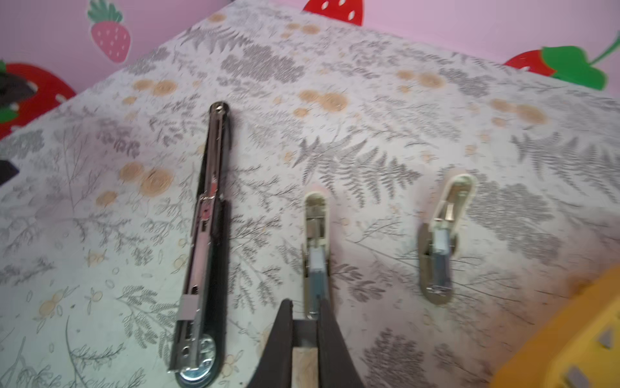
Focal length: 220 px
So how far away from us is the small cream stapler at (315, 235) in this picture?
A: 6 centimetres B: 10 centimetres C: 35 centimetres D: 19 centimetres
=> D: 19 centimetres
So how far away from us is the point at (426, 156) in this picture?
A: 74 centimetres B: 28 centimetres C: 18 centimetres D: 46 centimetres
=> B: 28 centimetres
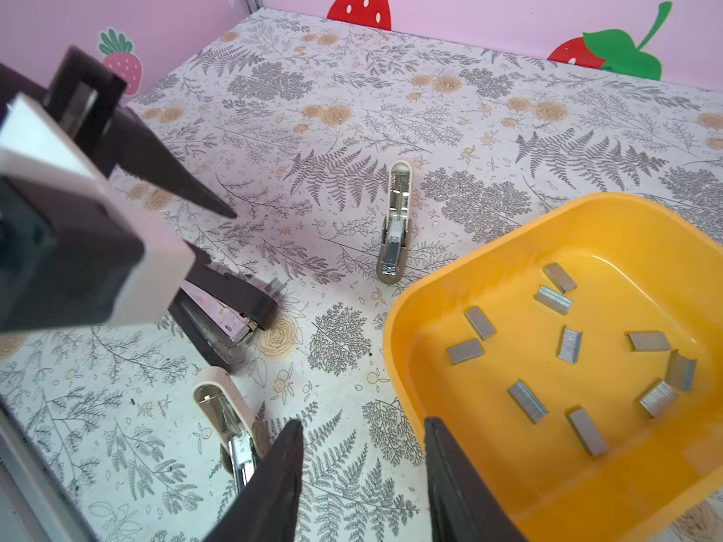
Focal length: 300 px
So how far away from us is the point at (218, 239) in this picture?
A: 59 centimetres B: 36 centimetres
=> B: 36 centimetres
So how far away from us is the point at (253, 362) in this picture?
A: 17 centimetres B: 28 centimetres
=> B: 28 centimetres
